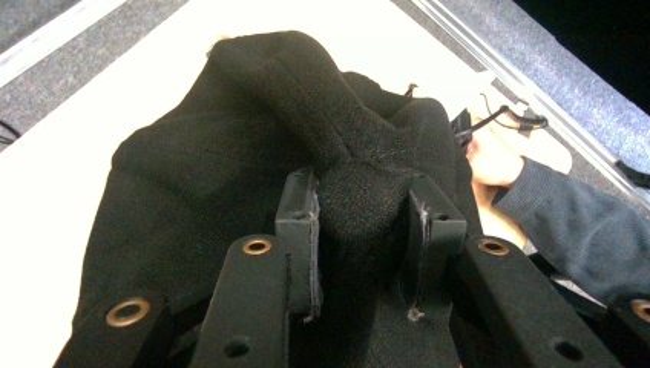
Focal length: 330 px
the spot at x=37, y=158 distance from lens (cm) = 40.5
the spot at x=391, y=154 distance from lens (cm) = 10.4
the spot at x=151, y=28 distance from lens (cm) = 108.7
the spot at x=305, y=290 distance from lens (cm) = 8.3
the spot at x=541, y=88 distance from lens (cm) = 129.9
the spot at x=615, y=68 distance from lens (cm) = 124.1
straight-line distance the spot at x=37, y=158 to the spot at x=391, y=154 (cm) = 48.0
